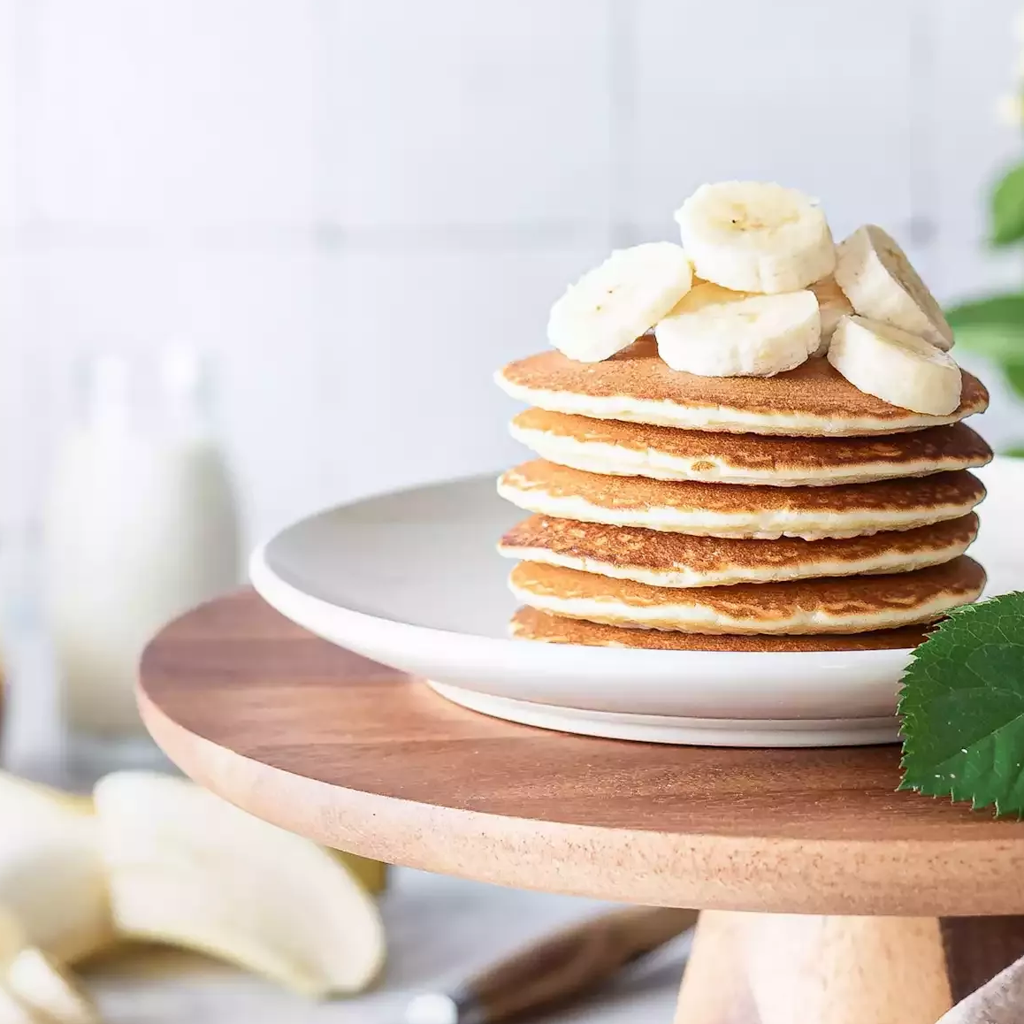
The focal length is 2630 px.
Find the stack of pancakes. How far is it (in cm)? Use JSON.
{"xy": [736, 509], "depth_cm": 56.6}
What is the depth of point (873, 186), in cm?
131.5
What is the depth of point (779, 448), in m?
0.567
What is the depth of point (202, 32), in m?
1.236
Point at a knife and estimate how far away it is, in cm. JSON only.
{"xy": [486, 1003], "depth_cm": 71.8}
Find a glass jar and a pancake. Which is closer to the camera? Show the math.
Glass jar: pixel (130, 543), depth ≈ 99.4 cm
Pancake: pixel (716, 397), depth ≈ 56.7 cm
Depths: 56.7 < 99.4
Answer: pancake
